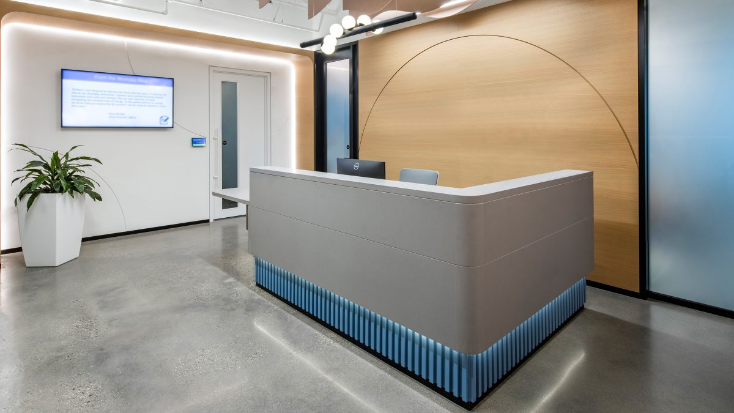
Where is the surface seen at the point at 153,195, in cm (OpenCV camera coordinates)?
(-306, -16, 596)

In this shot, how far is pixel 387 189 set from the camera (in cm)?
229

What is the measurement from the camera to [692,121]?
10.6ft

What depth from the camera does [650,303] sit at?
11.4 ft

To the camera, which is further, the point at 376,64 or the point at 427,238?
the point at 376,64

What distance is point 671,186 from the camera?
3.38m

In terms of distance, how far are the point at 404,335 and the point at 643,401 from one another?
4.16 feet

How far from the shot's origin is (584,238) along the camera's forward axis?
304cm

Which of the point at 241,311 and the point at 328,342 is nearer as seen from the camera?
the point at 328,342

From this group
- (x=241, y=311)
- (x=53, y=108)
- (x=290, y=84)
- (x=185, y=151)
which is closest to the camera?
(x=241, y=311)

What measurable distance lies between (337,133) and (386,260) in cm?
488

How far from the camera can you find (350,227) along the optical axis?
2.55 metres

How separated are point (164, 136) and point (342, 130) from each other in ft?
8.73

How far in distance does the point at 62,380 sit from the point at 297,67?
20.1 ft

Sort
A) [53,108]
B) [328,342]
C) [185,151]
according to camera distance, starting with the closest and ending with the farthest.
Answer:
[328,342] < [53,108] < [185,151]

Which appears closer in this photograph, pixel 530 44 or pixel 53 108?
pixel 530 44

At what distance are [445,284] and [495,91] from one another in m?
3.11

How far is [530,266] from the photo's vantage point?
2348 millimetres

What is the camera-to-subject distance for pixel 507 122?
4383 mm

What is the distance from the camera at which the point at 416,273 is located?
217cm

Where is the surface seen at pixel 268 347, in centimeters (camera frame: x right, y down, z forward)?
(-65, 93, 273)

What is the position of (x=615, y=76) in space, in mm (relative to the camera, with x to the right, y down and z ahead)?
(2140, -1116, 3574)

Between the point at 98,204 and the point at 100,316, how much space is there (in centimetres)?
288
